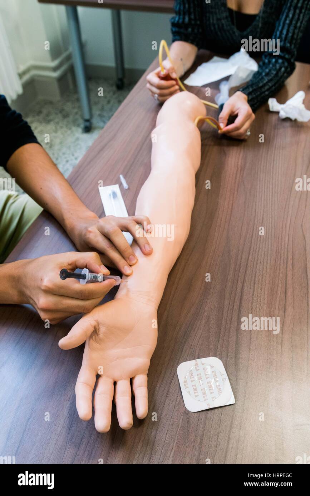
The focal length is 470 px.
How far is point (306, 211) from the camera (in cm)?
86.2
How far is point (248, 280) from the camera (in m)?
0.756
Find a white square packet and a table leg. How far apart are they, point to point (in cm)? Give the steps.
White square packet: pixel (205, 384), depth: about 64.5 cm
Table leg: pixel (79, 65), depth: about 180.3 cm
Gap in the image plane: about 96.5 cm
Depth gap = 180.3 - 64.5 = 115.8 cm
Straight-line distance = sqrt(gap in the image plane^2 + depth gap^2) = sqrt(96.5^2 + 115.8^2) = 150.7 cm
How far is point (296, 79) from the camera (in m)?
1.199
